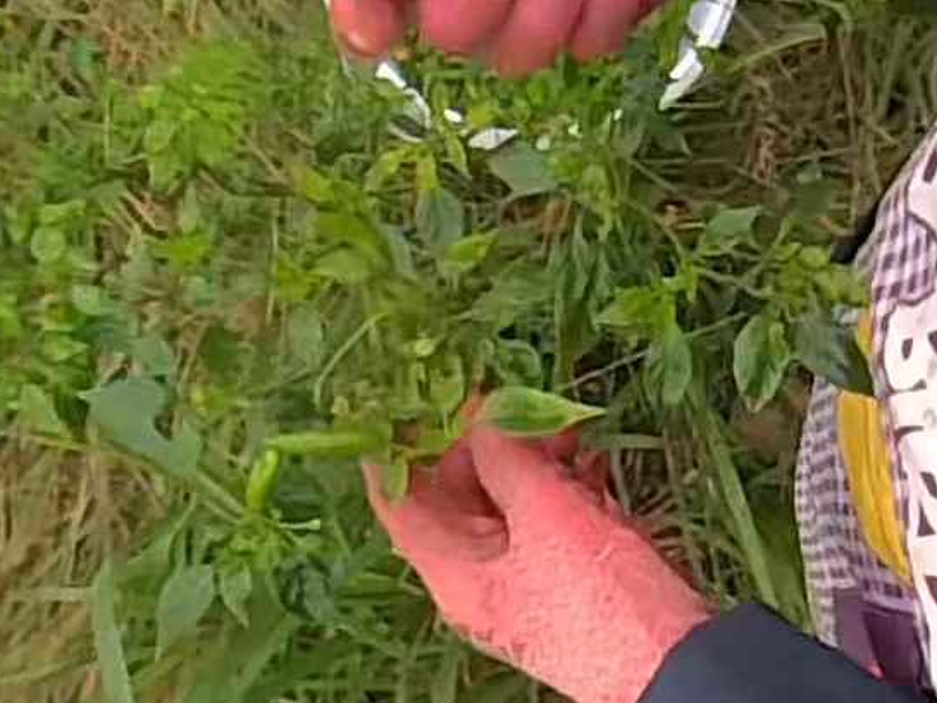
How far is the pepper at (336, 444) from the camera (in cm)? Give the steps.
Edges: (268, 441), (389, 439)
Real span ~ 3.7 cm
Span in the image = sqrt((389 - 268)**2 + (441 - 439)**2) = 121 px
Focal length ~ 1210 px
Distance from the camera = focal length * real span / span in the image = 1210 * 3.7 / 121 = 37.0 cm
